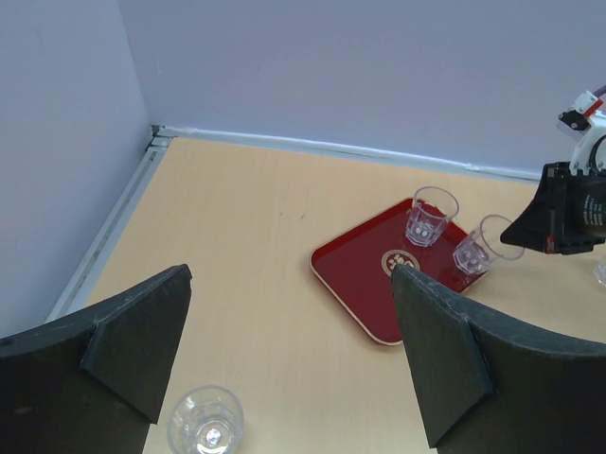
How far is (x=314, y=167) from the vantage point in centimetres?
65.2

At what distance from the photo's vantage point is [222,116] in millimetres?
684

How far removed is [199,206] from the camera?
0.566 meters

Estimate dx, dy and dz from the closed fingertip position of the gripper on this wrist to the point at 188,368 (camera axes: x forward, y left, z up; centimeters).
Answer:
(25.9, 12.3, -13.4)

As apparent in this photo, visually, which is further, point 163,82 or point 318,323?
point 163,82

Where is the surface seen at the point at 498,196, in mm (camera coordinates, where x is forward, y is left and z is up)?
(651, -341, 64)

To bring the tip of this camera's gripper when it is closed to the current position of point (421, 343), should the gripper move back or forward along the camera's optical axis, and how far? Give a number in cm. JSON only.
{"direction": "back", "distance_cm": 3.2}

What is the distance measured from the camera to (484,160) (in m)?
0.700

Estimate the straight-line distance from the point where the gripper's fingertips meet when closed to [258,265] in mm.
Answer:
362

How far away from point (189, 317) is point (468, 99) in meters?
0.549

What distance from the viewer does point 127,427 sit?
9.8cm

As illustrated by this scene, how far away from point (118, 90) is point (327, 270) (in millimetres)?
432

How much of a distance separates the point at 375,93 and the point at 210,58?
0.912 ft

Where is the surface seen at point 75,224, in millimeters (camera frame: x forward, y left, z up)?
(511, 320, 11)

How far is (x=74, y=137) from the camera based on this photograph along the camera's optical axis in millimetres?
489

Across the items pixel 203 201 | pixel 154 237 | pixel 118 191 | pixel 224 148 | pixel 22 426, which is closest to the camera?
pixel 22 426

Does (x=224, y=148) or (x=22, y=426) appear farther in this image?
(x=224, y=148)

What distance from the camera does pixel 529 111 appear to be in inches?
24.27

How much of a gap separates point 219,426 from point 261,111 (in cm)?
51.0

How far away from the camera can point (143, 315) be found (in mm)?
108

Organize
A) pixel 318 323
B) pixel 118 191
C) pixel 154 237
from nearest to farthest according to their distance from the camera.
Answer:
pixel 318 323 < pixel 154 237 < pixel 118 191

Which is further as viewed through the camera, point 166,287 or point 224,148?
point 224,148

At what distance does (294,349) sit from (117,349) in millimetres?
358

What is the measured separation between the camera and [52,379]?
0.229 ft

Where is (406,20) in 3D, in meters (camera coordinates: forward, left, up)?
(0.530, -0.146, 0.307)

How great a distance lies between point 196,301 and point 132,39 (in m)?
0.440

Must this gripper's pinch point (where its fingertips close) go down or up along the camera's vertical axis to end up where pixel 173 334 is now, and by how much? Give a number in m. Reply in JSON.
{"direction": "down", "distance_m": 0.020}
